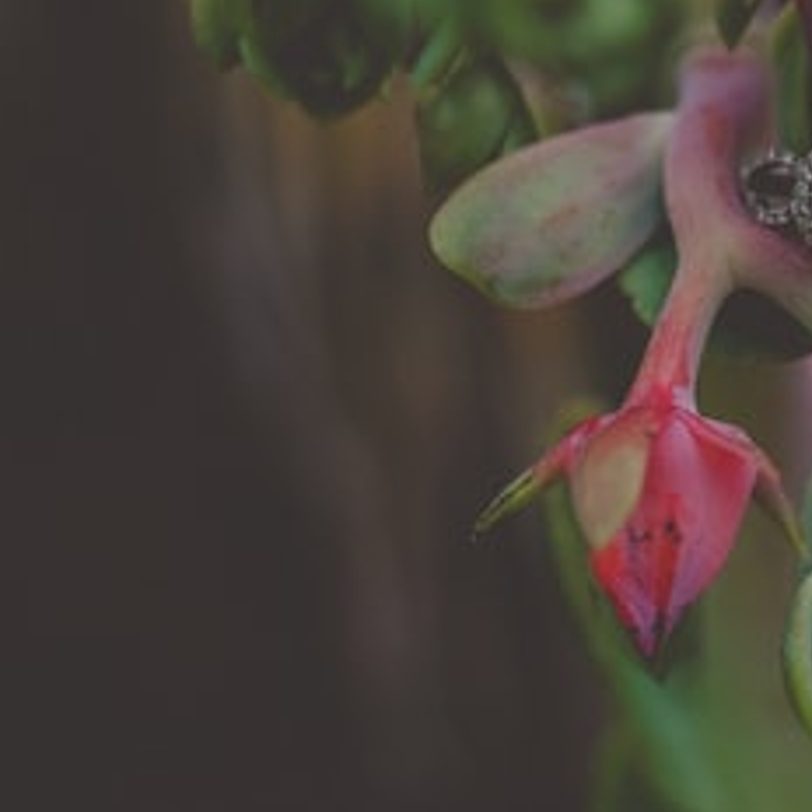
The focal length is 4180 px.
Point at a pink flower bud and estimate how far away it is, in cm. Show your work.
Pixel: (652, 502)
Edges: (638, 649), (666, 386)
Span in the image = sqrt((666 - 638)**2 + (649 - 386)**2) = 264 px
Real span ~ 1.6 cm
Depth = focal length * real span / span in the image = 4180 * 1.6 / 264 = 25.3 cm
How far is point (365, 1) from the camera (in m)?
0.255
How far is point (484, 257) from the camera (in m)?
0.272
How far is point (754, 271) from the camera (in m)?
0.266
